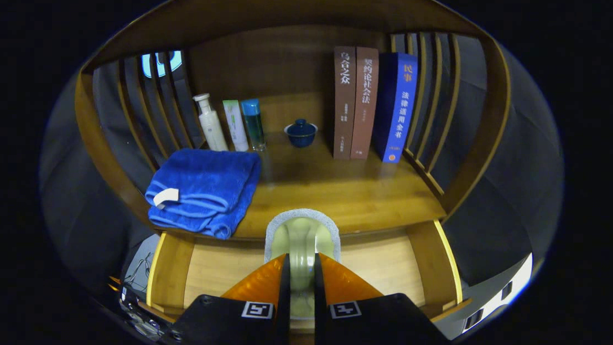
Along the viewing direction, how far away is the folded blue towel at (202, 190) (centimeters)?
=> approximately 23.3cm
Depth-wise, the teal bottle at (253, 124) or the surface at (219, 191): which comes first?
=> the surface at (219, 191)
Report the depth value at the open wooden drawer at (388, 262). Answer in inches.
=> approximately 11.1in
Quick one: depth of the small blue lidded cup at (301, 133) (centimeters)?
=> approximately 38.4cm
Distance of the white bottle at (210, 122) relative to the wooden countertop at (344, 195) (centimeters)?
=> approximately 32.8cm
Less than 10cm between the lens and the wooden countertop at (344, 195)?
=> no
